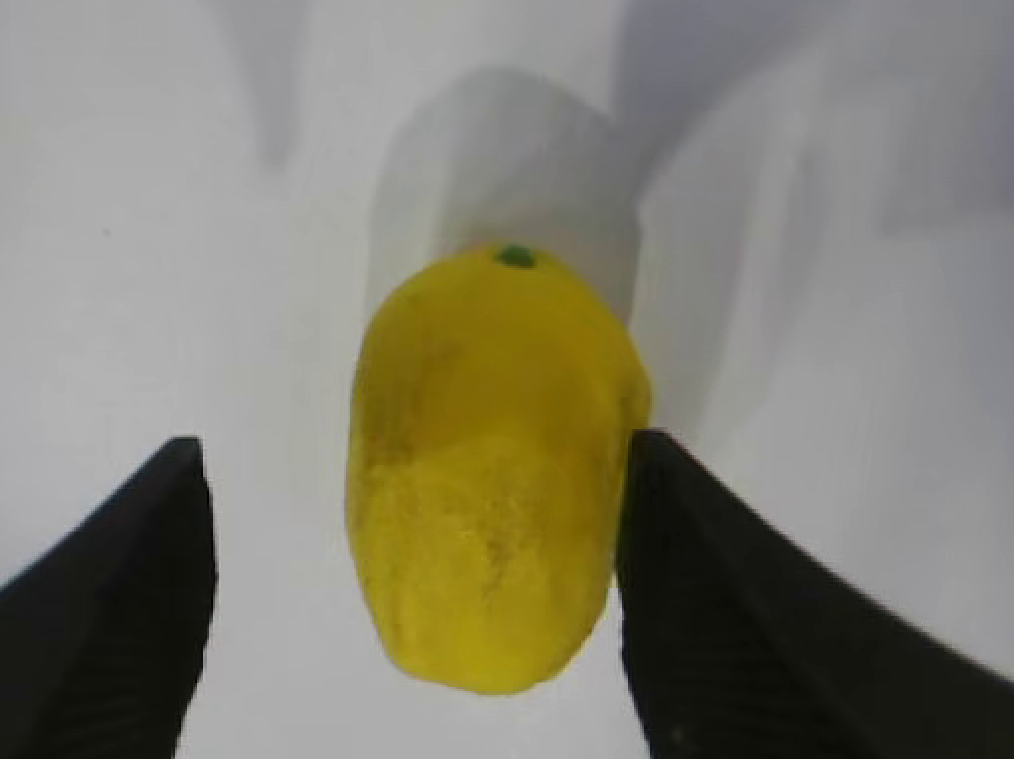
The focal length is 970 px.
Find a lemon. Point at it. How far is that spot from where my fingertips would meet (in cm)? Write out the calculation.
Where the fingertips would meet: at (408, 502), depth ~ 12.1 cm
Lemon: at (500, 394), depth ~ 12.7 cm
Forward = object depth - fingertip depth = 12.7 - 12.1 = 0.6 cm
Right of the fingertips ~ 1.2 cm
Down from the fingertips ~ -1.3 cm
Distance = sqrt(forward**2 + right**2 + down**2) = sqrt(0.6**2 + 1.2**2 + (-1.3)**2) = 1.9 cm
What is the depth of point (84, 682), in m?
0.079
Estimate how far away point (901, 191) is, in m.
0.154
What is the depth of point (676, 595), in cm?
9.8
